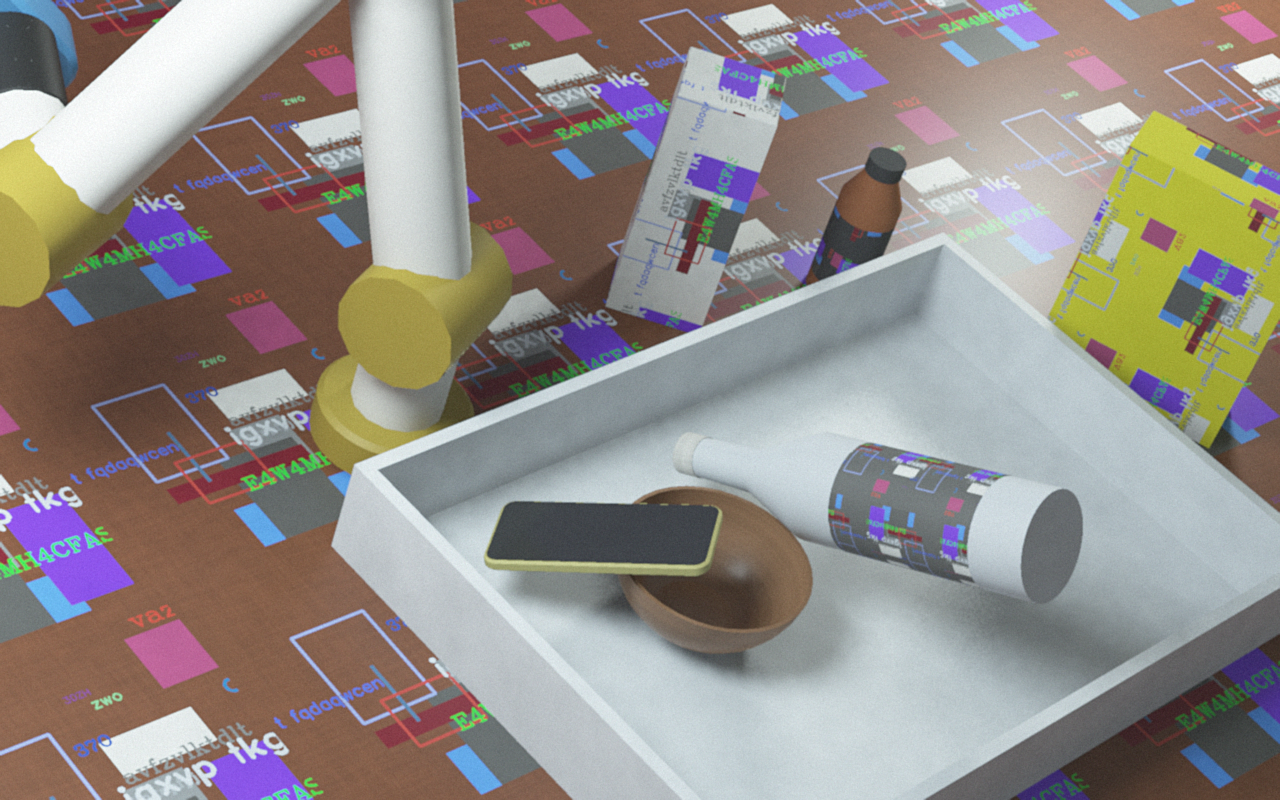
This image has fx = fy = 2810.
1. The phone at (x=604, y=538) or the bottle at (x=861, y=217), farther from camera?
the bottle
2. the depth at the spot at pixel (x=1224, y=371)? Round it.
approximately 2.2 meters
3. When you look at this photo, can you tell me which of the two, the spot at pixel (x=297, y=680) or the spot at pixel (x=1144, y=474), is positioned farther away from the camera that took it?
the spot at pixel (x=1144, y=474)
4. Measure how far the box at (x=696, y=190) and the spot at pixel (x=1224, y=371) are from each other. Round it.
approximately 0.4 meters
5. Distance of the box at (x=696, y=190) from the lens? Round it.
approximately 2.1 meters
6. Using depth, how far is the bottle at (x=861, y=217) from the phone at (x=604, y=538)? Round it.
approximately 0.4 meters
7. Tell me the distance between the camera and the spot at pixel (x=255, y=408). Round it.
approximately 1.9 meters
8. How far from the spot at pixel (x=902, y=436) is the spot at pixel (x=1138, y=327)? Round it.
approximately 0.2 meters
